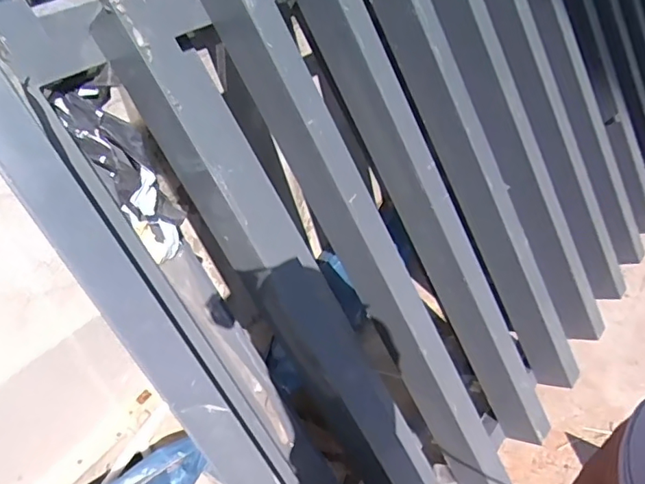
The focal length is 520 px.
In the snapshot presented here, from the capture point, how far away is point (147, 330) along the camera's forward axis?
72.7 centimetres

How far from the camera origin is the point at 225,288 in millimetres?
1637

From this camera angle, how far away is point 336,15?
978mm

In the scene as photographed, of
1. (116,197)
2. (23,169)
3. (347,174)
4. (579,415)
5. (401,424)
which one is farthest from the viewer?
(579,415)

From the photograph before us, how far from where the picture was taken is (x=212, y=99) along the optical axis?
89.7 cm

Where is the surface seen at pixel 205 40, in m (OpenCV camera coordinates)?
(-0.290, -0.501, 1.307)

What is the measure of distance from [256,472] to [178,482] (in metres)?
0.59

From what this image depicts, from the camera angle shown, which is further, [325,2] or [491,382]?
[491,382]

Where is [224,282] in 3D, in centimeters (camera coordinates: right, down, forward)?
(-30.3, 12.4, 163.2)

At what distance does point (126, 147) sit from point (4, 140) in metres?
0.21

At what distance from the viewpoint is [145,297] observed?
0.71 m

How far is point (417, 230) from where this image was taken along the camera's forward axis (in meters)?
1.18

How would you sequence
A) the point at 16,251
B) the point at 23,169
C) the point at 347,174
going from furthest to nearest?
1. the point at 16,251
2. the point at 347,174
3. the point at 23,169

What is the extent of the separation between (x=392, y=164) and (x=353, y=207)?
22.6cm

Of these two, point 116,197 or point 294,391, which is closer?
point 116,197

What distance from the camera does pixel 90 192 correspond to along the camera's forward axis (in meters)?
0.75

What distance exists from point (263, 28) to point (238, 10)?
0.169ft

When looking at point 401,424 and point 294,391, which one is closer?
point 401,424

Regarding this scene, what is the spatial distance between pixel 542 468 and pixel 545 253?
1.999 ft

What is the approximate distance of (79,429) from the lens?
1417 mm

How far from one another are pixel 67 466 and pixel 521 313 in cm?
128.9

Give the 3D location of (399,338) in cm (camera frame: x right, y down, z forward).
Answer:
(16.1, 20.1, 108.4)

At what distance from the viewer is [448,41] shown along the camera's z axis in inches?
46.68
